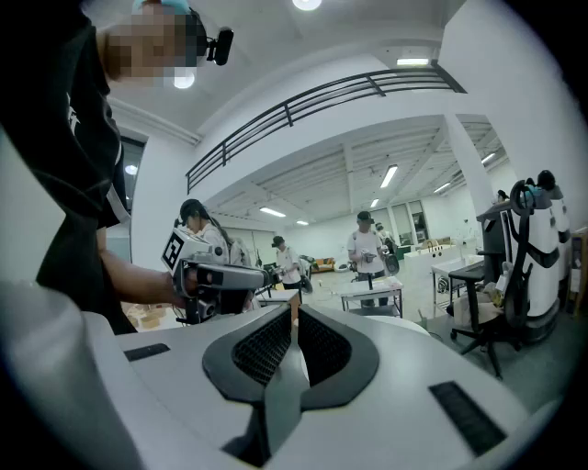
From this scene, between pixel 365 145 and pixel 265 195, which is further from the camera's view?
pixel 265 195

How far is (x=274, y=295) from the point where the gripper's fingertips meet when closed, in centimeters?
203.8

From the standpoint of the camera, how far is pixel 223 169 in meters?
2.346

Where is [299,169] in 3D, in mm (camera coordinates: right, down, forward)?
(102, -1364, 2556)

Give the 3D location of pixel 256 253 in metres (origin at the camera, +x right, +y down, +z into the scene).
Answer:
(-1.524, 0.608, 5.441)

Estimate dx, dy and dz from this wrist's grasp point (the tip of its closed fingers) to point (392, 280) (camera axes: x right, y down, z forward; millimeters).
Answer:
(1178, 447, 1318)

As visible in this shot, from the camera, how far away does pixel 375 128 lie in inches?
52.38

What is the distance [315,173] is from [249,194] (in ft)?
5.284

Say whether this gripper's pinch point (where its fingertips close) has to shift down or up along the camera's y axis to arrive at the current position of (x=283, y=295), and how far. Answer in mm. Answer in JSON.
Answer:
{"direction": "down", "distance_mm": 771}

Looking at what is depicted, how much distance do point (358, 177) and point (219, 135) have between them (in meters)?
3.745

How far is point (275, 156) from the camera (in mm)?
1829

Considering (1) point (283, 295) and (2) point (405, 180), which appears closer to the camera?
(1) point (283, 295)

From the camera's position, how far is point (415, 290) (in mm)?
2375

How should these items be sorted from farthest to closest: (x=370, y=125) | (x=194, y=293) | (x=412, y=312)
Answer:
(x=412, y=312)
(x=370, y=125)
(x=194, y=293)

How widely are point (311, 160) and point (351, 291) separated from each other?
2221mm

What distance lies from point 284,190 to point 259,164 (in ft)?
4.800

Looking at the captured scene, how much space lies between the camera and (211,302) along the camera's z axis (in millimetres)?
184

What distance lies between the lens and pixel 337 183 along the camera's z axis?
340.9cm

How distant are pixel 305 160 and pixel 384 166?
6.779 feet

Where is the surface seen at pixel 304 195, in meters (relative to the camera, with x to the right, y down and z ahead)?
(0.280, -1.254, 3.869)

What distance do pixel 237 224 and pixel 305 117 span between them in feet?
13.120

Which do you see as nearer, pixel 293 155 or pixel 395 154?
pixel 293 155

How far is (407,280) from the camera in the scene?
9.969 feet

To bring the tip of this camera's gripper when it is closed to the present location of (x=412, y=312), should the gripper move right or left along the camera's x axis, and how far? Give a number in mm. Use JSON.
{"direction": "right", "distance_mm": 1942}

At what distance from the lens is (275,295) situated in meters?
1.957

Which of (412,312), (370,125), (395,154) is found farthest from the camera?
(395,154)

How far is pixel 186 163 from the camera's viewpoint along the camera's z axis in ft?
10.048
